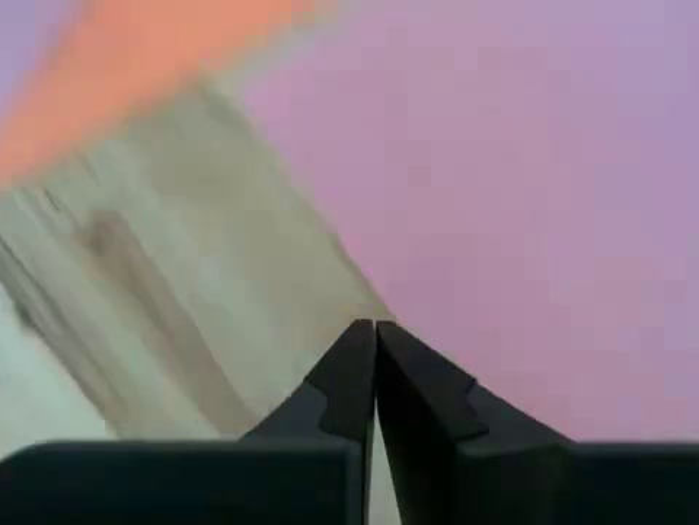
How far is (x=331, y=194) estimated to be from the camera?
0.199 metres

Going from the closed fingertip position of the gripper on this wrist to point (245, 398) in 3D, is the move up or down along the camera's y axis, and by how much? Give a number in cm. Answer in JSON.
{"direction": "down", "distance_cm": 3.8}

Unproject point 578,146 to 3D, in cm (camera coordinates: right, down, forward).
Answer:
(9.2, -4.6, 19.1)

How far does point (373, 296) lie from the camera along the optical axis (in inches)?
7.61

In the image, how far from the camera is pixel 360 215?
0.197 m

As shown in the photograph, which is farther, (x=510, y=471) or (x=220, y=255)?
(x=220, y=255)

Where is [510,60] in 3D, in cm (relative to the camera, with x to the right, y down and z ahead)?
(6.7, -8.4, 19.8)

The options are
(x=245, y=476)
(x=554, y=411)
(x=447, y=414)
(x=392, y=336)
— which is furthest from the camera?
(x=554, y=411)

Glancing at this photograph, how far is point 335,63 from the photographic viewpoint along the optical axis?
0.205 meters

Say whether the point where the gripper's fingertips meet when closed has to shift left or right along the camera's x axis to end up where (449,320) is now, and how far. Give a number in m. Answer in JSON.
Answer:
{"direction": "right", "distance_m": 0.032}

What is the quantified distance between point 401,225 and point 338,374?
127 millimetres

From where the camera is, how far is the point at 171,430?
0.195 m

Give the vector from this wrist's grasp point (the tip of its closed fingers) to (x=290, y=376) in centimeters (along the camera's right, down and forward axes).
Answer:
(-3.2, 2.8, 8.4)

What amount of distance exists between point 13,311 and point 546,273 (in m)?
0.229

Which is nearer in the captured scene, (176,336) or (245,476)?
(245,476)

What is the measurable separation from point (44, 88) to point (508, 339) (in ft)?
0.771

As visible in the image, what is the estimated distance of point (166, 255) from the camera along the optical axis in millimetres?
203

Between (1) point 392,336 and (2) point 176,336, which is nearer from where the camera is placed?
(1) point 392,336

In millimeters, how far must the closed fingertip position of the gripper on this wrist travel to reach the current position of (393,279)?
85

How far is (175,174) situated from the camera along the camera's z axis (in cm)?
20.6

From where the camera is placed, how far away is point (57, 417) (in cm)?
20.0

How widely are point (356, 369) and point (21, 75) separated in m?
0.236

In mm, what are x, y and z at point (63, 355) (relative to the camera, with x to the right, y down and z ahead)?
(-125, 40, 202)

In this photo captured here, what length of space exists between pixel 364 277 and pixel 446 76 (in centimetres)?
9.1

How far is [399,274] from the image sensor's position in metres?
0.193

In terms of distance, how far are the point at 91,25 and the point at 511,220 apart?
0.210 meters

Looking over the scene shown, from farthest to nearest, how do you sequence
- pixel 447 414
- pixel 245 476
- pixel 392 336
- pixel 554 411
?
pixel 554 411 → pixel 392 336 → pixel 447 414 → pixel 245 476
